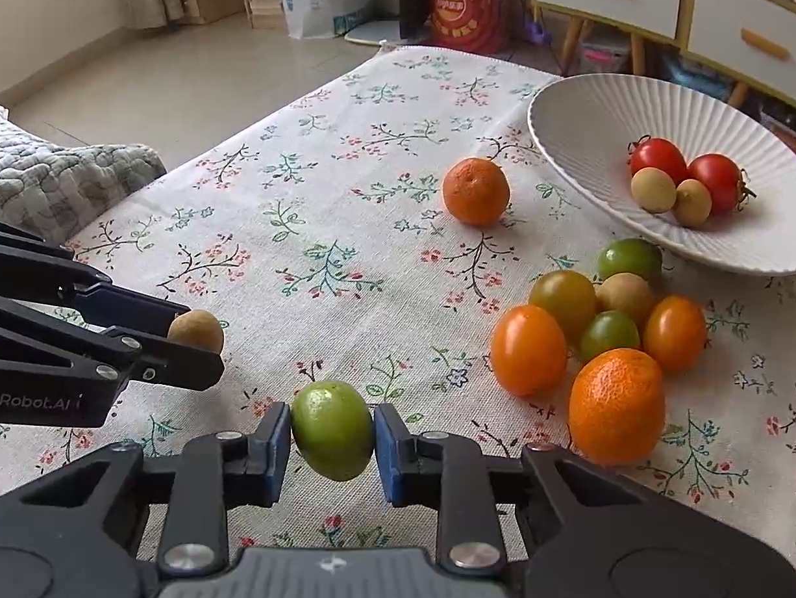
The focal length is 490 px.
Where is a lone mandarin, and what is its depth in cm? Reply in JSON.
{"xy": [476, 190], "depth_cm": 23.7}
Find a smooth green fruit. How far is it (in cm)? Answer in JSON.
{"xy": [333, 431], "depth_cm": 12.2}
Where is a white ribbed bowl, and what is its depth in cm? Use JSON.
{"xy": [587, 121], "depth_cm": 26.7}
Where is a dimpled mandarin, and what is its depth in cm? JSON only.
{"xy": [617, 405], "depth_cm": 13.8}
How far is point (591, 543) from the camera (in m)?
0.054
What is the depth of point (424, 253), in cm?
24.4
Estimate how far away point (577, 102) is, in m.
0.271
